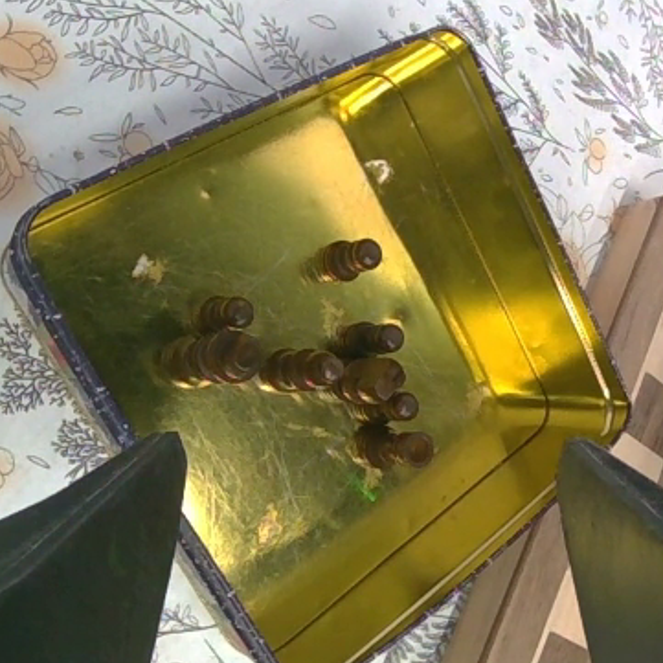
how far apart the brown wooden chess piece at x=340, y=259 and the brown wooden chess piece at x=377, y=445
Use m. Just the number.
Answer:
0.070
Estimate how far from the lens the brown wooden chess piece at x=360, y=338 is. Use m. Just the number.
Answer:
0.294
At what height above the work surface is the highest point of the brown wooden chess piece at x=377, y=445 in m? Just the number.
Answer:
0.034
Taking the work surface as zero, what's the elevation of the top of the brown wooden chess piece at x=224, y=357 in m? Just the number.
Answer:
0.036
